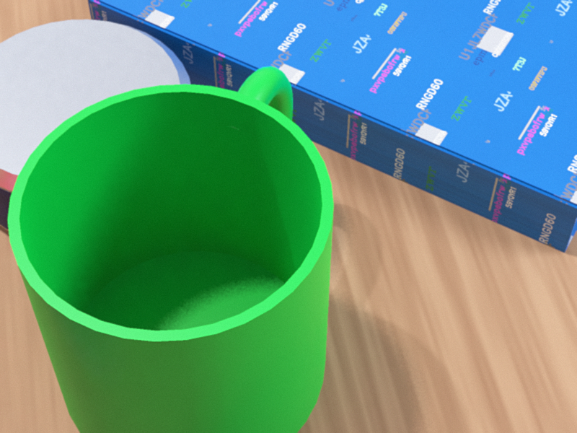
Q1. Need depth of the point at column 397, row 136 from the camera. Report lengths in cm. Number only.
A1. 38.8

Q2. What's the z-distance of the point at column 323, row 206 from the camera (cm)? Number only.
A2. 29.2

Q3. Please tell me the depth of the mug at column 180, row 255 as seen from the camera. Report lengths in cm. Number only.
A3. 38.0

